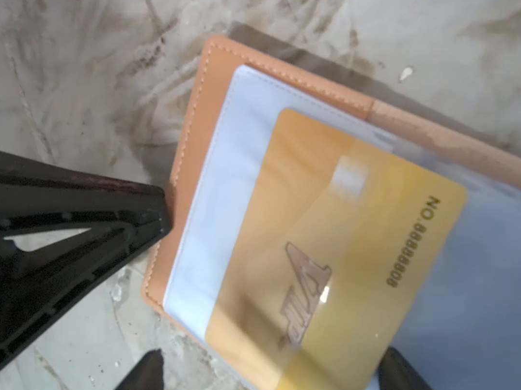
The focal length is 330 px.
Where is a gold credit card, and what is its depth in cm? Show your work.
Location: (350, 218)
Edges: (234, 245), (402, 320)
Apparent size = √((402 - 234)² + (320 - 245)²) = 184 px
True size ≈ 5.4 cm
Distance from the camera = focal length × true size / apparent size = 330 × 5.4 / 184 = 9.7 cm
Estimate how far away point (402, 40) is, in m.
0.091
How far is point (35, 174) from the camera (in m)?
0.107
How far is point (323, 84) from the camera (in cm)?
9.5
